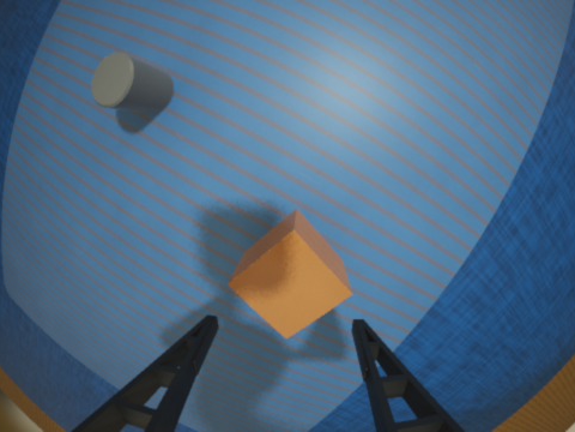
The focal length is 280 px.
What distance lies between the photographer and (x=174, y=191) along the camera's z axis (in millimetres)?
189

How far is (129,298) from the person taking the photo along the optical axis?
0.217 m

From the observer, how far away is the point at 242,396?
0.782ft

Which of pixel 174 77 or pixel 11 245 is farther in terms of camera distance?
pixel 11 245

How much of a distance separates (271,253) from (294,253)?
0.012m

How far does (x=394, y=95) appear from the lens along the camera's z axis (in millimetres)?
162

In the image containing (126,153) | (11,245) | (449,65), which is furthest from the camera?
(11,245)

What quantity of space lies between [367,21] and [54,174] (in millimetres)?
289

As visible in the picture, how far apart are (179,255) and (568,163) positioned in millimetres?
357

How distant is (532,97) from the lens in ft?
0.488

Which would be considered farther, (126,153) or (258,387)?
(258,387)

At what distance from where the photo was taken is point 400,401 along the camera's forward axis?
0.767 feet

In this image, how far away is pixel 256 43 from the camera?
0.160m

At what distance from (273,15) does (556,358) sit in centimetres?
51.6

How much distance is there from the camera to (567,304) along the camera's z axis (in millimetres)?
195

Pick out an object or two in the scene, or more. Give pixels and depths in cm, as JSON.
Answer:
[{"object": "block", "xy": [291, 276], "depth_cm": 14.5}, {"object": "cylinder", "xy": [131, 84], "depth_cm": 12.2}]

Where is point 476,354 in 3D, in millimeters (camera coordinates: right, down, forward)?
(193, 145, 214)

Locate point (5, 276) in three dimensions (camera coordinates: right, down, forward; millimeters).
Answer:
(-394, 82, 236)
